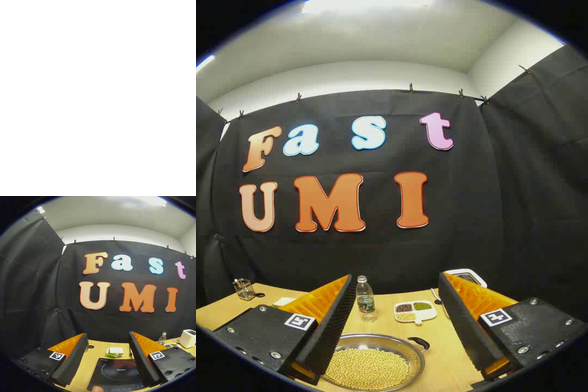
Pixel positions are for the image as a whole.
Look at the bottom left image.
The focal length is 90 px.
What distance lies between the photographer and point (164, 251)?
0.764 meters

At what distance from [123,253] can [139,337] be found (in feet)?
3.272

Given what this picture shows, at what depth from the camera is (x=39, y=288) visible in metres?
0.664

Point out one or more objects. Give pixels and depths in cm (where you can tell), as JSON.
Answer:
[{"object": "wooden table", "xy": [96, 356], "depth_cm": 46.5}, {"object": "black induction cooktop", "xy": [117, 371]}, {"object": "white box-shaped appliance", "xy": [189, 338]}]

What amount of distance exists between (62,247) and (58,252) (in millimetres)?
136

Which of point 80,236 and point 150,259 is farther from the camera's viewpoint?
point 80,236

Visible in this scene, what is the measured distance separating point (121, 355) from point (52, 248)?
4.306ft

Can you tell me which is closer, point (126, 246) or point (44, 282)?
point (44, 282)

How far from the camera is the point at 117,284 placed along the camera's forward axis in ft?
2.717

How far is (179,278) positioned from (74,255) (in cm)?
136.1

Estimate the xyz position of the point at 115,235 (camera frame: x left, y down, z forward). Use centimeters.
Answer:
(-22.9, -93.8, 95.4)

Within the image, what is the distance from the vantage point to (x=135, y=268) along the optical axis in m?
0.816

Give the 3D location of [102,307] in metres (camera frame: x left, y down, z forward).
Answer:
(-0.042, 0.147, 0.829)

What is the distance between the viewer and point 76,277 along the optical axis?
941mm

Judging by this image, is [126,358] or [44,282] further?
[44,282]

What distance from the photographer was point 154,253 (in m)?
0.792

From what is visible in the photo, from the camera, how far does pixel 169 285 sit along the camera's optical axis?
0.717 meters

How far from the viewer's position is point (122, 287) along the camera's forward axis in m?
0.815
